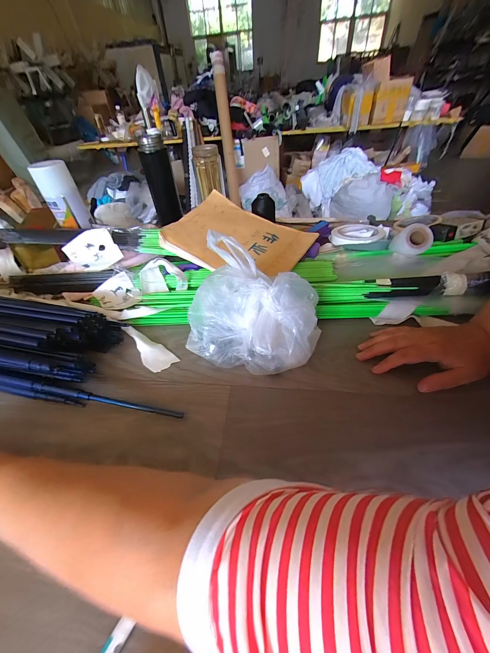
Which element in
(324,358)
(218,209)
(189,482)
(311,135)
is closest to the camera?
(189,482)

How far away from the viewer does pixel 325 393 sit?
320 mm

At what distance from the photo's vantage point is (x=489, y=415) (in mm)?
287

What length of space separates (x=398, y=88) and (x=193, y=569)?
2557 millimetres

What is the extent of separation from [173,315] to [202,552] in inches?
13.28

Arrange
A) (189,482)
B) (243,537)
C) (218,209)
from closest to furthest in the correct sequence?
(243,537) < (189,482) < (218,209)

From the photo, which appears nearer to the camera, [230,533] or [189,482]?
[230,533]

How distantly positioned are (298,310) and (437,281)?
22.9cm

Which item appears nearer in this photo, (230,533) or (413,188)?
(230,533)

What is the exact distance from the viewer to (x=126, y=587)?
13.6cm

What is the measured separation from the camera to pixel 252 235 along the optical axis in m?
0.51

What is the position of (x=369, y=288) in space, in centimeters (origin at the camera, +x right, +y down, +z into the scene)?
(19.0, -5.7, 38.6)

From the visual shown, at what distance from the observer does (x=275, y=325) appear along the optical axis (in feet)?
1.06

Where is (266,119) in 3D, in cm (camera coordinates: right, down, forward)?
(18.3, -173.0, 211.3)

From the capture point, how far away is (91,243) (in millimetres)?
494

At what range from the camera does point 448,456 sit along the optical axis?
263mm

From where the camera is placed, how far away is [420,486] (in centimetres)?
24.7

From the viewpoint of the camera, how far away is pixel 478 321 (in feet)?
1.08

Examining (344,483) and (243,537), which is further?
(344,483)

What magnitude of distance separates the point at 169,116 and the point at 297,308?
107.88 inches

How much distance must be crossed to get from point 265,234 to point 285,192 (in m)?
1.81

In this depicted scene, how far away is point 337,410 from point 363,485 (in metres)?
0.08

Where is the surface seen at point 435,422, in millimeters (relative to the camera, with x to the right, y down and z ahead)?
(215, 109, 286)
